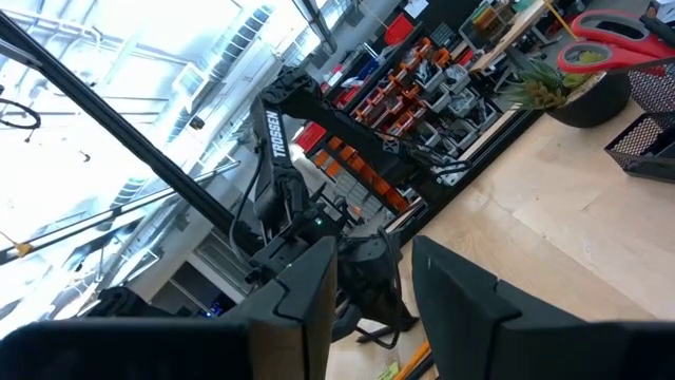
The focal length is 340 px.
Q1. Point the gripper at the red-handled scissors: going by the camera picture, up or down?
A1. The answer is up.

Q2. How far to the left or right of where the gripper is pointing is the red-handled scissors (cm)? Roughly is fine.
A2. From here, 27 cm right.

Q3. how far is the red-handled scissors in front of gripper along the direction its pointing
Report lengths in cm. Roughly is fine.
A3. Around 25 cm to go.

